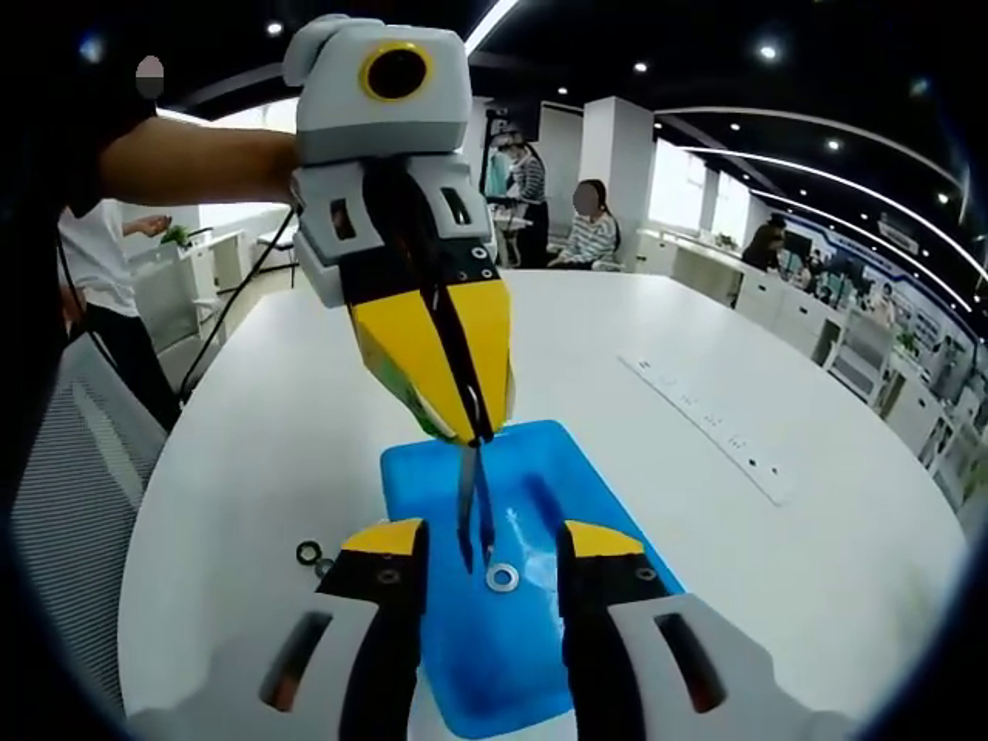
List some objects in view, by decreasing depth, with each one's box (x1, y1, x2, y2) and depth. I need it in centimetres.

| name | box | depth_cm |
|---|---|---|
| white cabinet | [634, 232, 678, 276] | 279.8 |
| white cabinet | [735, 270, 783, 332] | 177.1 |
| white power strip | [618, 357, 795, 506] | 24.8 |
| blue plastic tray | [381, 421, 684, 739] | 22.6 |
| silver metal washer | [486, 563, 519, 593] | 17.2 |

